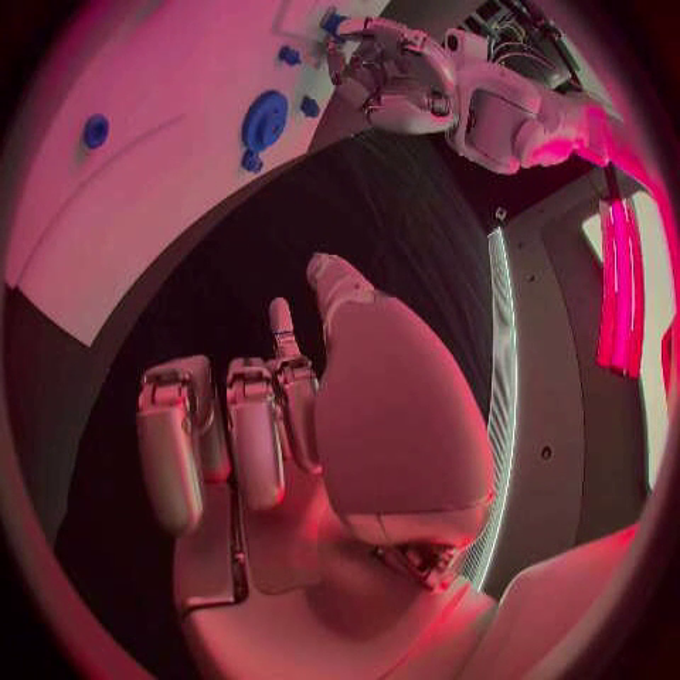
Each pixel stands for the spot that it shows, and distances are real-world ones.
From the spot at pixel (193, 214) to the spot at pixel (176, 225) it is 1 inch.
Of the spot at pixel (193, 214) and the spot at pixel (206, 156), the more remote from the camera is the spot at pixel (193, 214).
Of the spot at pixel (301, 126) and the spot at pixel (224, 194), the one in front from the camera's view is the spot at pixel (224, 194).
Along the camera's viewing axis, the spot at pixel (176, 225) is 6 inches out.
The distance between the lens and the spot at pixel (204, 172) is 5 inches.
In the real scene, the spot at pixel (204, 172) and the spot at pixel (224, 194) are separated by 2 inches, point to point.
